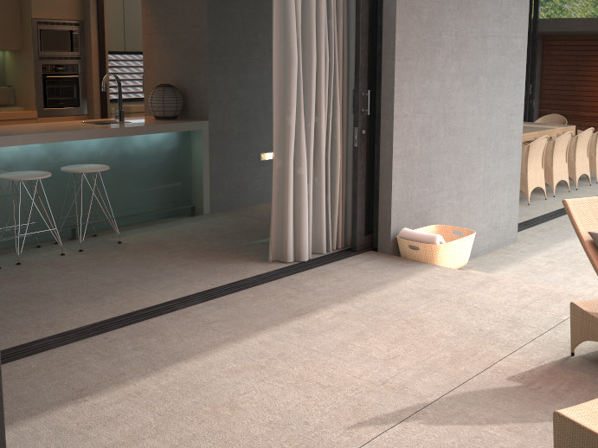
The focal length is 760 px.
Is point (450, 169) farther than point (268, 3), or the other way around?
point (268, 3)

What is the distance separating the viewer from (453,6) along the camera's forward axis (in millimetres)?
6180

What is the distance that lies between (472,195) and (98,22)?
451cm

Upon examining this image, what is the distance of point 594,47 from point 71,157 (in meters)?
14.2

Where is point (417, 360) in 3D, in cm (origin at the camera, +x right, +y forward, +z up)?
(62, 400, -71)

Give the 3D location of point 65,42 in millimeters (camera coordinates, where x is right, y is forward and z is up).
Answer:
(-2512, 8301, 1957)

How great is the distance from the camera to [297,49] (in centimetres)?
548

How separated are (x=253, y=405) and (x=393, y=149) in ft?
9.44

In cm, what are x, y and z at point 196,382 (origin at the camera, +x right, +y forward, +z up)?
(-49, 376, -76)

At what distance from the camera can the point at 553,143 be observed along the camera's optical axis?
32.2ft

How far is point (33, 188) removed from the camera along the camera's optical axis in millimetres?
6276

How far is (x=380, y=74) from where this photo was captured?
5.84 m

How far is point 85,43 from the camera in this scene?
8466 mm

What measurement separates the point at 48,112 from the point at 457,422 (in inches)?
250

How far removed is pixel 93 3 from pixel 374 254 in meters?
4.49

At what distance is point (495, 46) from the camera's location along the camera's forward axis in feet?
22.3

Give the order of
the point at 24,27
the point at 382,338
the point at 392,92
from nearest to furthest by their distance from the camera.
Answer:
the point at 382,338 → the point at 392,92 → the point at 24,27

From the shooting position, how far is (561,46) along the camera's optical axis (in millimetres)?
17619

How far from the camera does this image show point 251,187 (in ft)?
25.7

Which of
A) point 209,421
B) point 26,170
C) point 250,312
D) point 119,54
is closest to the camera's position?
point 209,421

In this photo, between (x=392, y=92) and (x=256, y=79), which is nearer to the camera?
(x=392, y=92)

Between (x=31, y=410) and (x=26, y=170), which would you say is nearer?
(x=31, y=410)

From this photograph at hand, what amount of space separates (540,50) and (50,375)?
54.0ft
